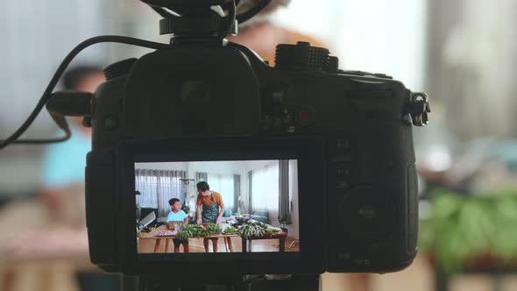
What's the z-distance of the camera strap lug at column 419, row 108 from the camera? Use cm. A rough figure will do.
around 36 centimeters
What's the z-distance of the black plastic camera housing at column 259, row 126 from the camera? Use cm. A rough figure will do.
around 34 centimeters
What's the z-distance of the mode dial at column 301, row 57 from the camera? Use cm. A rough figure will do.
around 36 centimeters
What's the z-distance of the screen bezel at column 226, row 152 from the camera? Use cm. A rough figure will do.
around 35 centimeters
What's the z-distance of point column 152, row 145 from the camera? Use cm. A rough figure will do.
around 35 centimeters
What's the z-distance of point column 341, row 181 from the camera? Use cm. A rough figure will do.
around 36 centimeters
